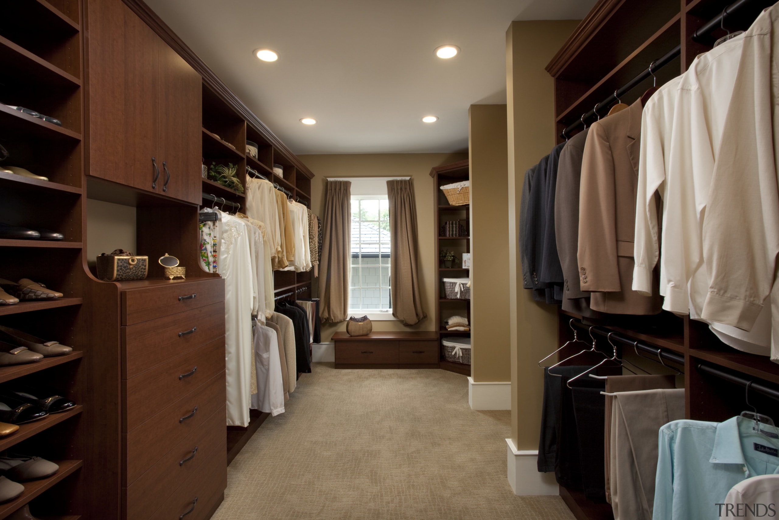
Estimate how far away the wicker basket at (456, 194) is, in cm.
417.2
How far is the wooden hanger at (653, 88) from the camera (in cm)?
133.2
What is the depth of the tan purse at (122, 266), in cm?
148.1
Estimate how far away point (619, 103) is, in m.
1.486
